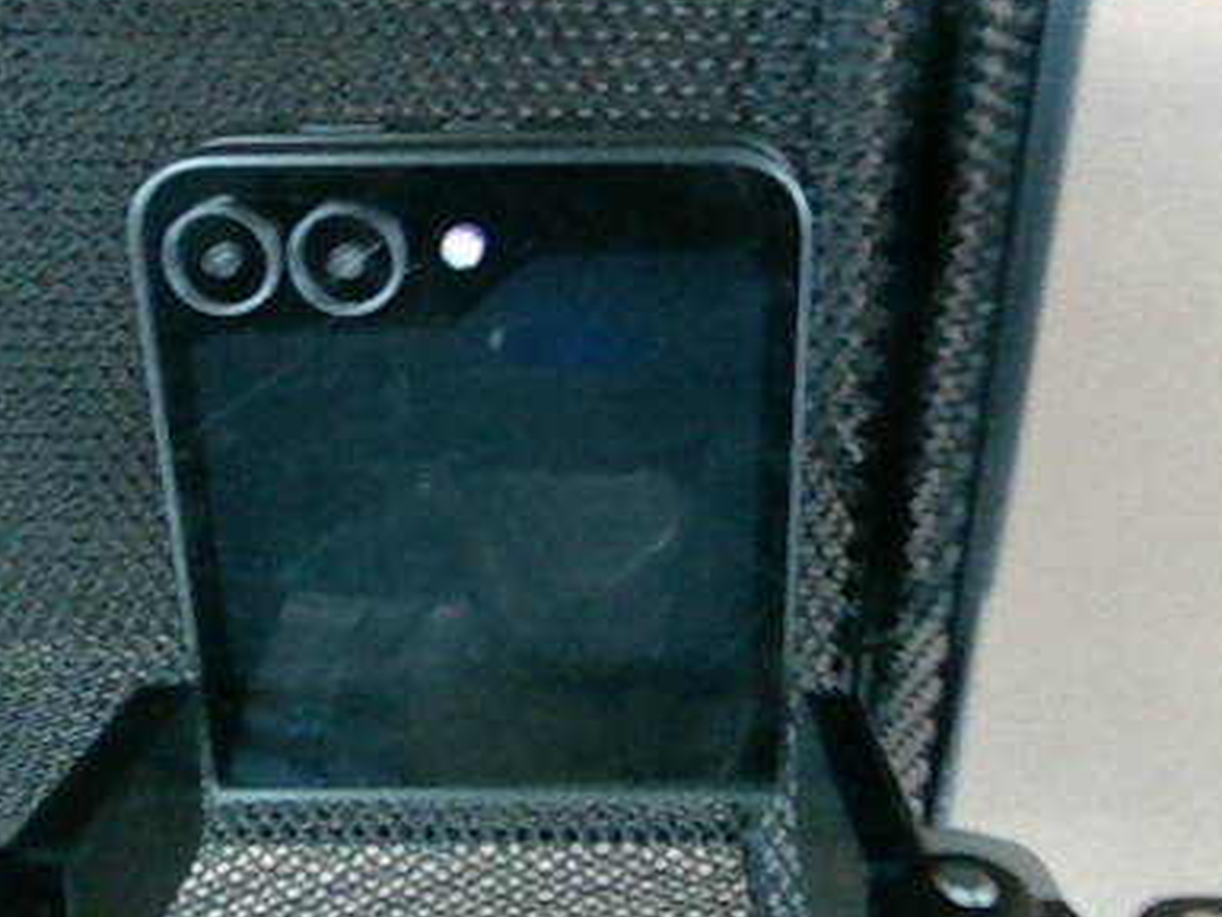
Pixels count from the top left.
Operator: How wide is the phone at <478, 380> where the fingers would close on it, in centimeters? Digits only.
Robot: 7.1
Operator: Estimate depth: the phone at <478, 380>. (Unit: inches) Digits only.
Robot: 5.3
